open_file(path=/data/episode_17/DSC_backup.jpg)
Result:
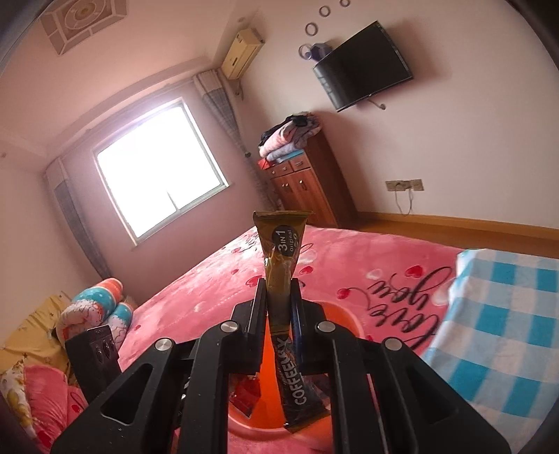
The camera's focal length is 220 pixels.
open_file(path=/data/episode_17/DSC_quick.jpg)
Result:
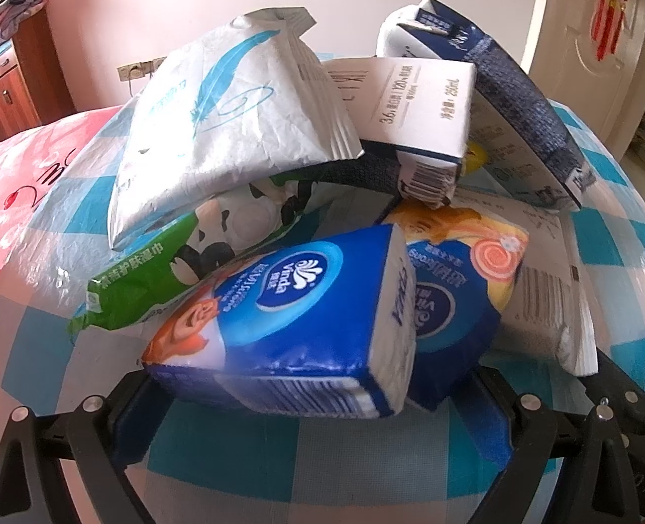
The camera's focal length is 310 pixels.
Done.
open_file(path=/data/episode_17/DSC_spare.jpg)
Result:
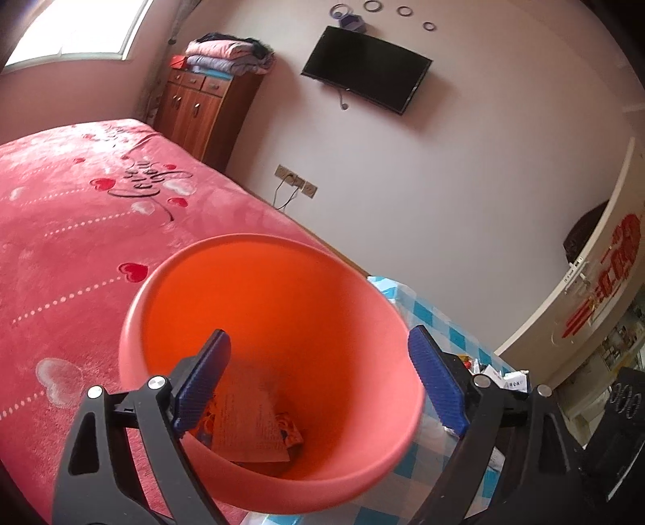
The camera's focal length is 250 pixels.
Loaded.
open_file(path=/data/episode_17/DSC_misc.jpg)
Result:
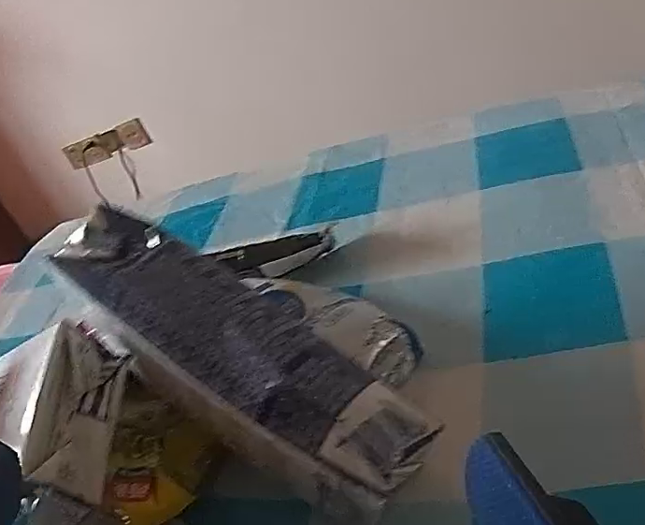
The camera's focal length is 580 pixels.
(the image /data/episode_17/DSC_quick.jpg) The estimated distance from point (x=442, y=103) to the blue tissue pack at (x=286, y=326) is 0.3 feet.
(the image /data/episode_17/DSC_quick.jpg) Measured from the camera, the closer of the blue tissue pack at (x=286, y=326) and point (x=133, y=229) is the blue tissue pack at (x=286, y=326).
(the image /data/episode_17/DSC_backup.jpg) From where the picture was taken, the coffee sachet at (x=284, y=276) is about 0.4 feet away.
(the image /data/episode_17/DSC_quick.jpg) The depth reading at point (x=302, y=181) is 0.4 feet.
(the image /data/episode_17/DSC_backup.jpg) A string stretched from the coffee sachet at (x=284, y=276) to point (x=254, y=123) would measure 9.4 feet.
